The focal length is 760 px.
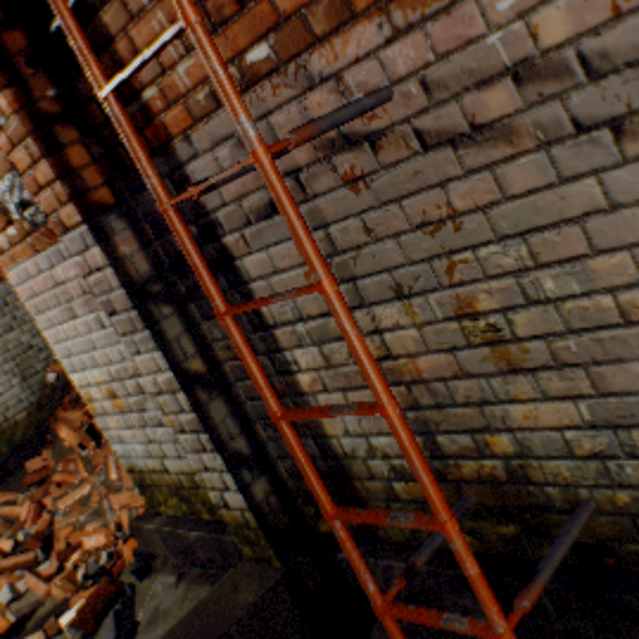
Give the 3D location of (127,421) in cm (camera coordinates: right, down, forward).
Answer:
(-101, 52, 403)

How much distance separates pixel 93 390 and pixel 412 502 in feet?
6.95

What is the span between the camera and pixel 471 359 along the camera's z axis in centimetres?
216

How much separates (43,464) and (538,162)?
747 centimetres

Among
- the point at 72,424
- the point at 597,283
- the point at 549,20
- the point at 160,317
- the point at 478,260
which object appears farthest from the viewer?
the point at 72,424

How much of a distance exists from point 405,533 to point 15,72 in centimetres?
218

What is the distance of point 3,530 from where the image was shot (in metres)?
7.50

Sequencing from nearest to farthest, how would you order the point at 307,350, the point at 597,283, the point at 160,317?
the point at 597,283 < the point at 307,350 < the point at 160,317

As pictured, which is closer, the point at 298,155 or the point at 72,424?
the point at 298,155

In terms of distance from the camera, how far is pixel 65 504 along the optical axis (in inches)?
278

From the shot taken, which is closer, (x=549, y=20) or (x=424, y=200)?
(x=549, y=20)

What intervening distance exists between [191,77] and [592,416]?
153cm

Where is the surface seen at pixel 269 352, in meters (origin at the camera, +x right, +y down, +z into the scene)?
(-0.18, 0.11, 2.82)

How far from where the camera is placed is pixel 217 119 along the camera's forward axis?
2.34 metres

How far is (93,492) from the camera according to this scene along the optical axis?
696cm

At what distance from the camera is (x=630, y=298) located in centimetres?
173

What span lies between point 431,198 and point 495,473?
0.90 meters

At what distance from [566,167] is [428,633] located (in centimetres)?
177

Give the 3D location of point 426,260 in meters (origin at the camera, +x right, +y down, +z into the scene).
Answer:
(0.29, -0.17, 2.08)

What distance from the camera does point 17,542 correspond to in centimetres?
706

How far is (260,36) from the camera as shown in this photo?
204 cm

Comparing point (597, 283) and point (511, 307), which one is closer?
point (597, 283)

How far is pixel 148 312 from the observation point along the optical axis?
9.46 ft
